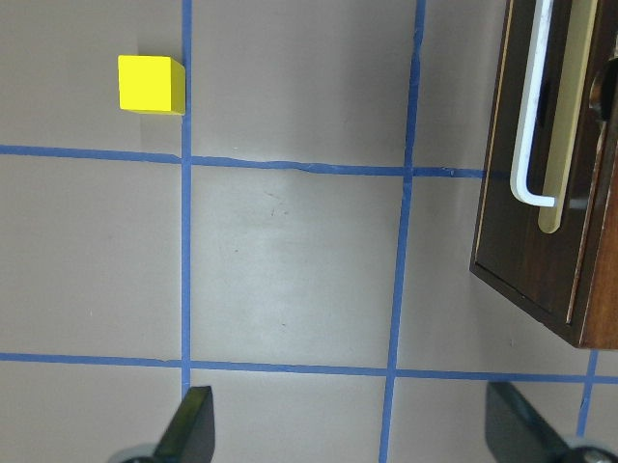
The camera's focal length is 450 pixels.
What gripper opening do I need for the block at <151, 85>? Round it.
6 cm

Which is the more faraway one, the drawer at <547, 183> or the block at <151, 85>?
The block

